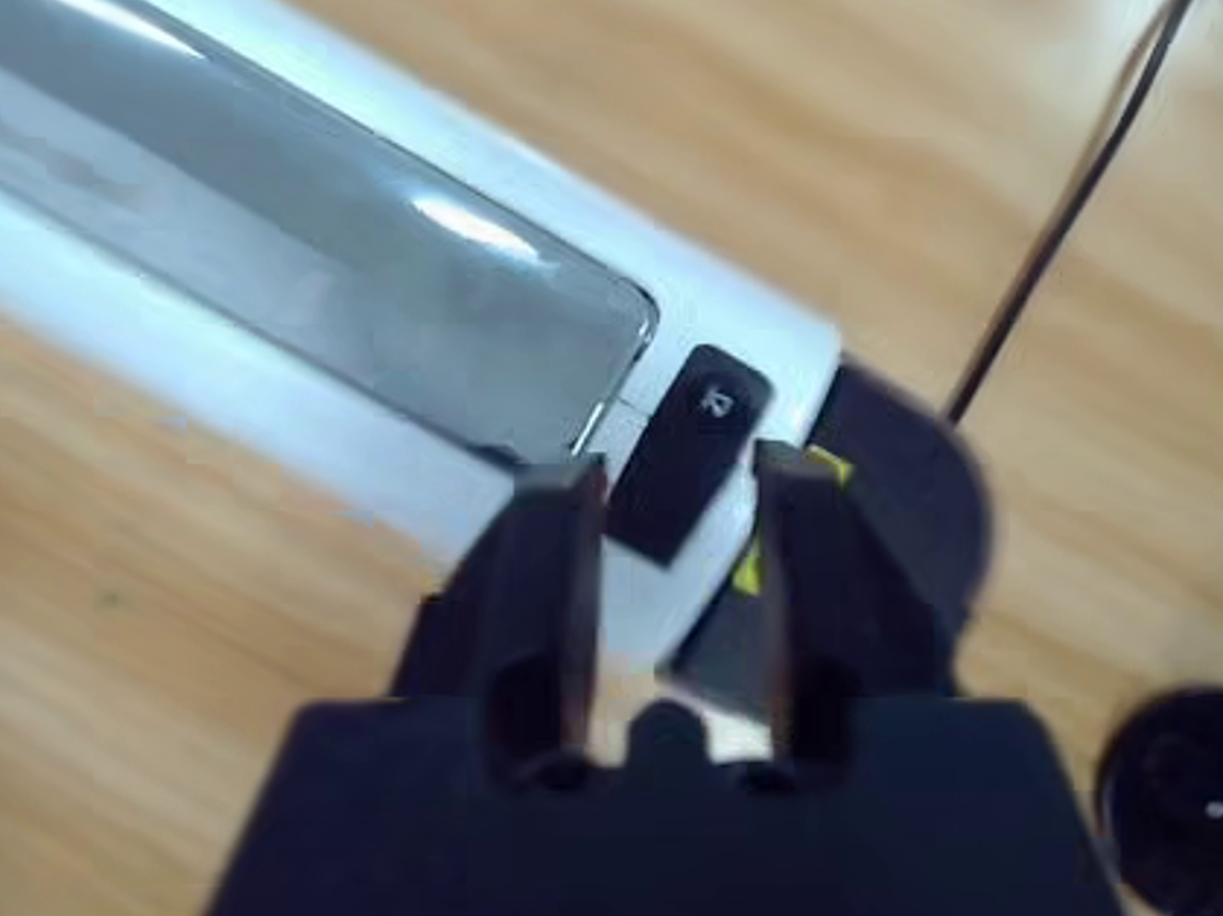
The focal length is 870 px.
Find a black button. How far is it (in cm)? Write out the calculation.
Location: (690, 450)
Opposite edges: (630, 550), (738, 363)
Size in the image = sqrt((738 - 630)**2 + (550 - 363)**2) = 216 px
Real size ~ 4.6 cm
Depth = focal length * real size / size in the image = 870 * 4.6 / 216 = 18.5 cm
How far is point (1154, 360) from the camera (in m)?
0.422
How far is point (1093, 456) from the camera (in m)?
0.419
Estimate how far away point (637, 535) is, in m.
0.184
